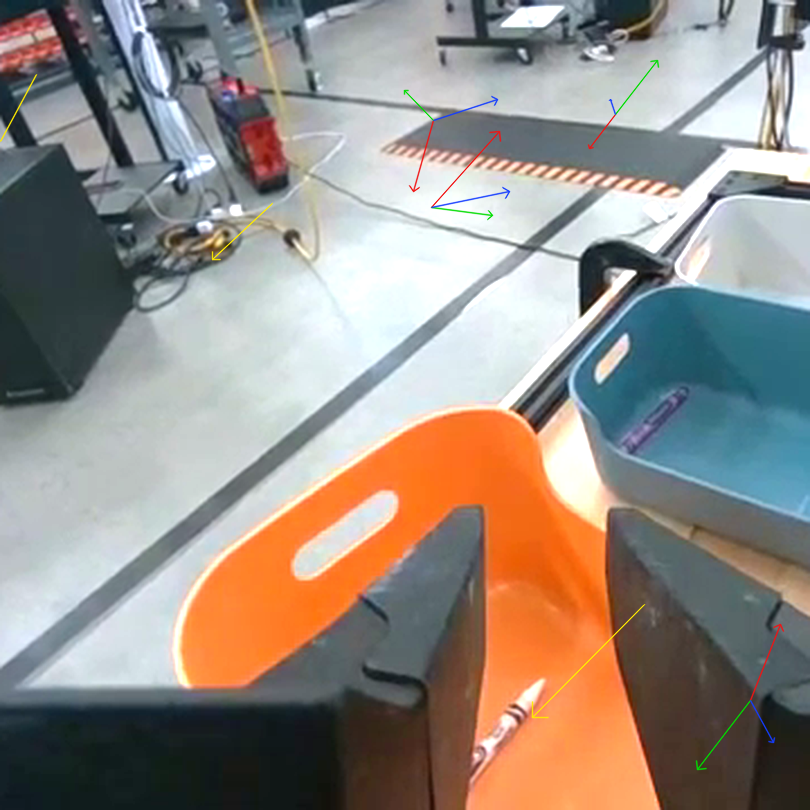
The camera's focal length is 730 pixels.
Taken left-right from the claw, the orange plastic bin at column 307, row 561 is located 9.5 centimetres left.
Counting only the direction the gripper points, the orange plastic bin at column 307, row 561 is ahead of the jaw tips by 21.0 centimetres.
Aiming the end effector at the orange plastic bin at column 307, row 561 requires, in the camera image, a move down.
